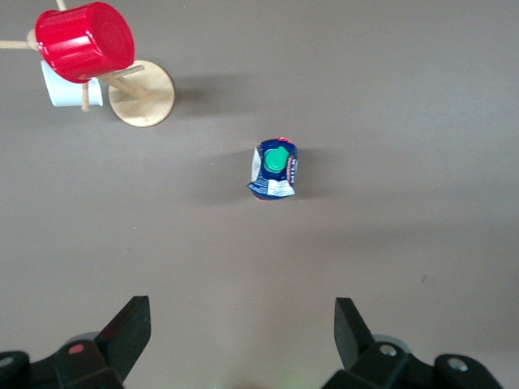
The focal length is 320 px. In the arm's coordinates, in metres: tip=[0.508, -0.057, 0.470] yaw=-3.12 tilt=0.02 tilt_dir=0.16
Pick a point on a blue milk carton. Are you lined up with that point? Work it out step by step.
Blue milk carton: at (274, 160)
Where the gripper would land: (261, 207)
Gap right in the image ~ 0.025 m
Gap up in the image ~ 0.089 m
Image right, in the arm's axes = (cos(yaw), sin(yaw)) = (cos(-3.12), sin(-3.12)) = (-1.000, -0.022)
Image up, in the arm's axes = (-sin(yaw), cos(yaw)) = (0.022, -1.000)
Move = gap right * image right + gap up * image up = 0.025 * (-1.000, -0.022) + 0.089 * (0.022, -1.000) = (-0.023, -0.090) m
New position = tip + move = (0.508, -0.057) + (-0.023, -0.090) = (0.485, -0.147) m
Length of the move = sqrt((-0.023)**2 + (-0.090)**2) = 0.093 m
Lined up (within 0.02 m)? 0.093 >= 0.02, so no
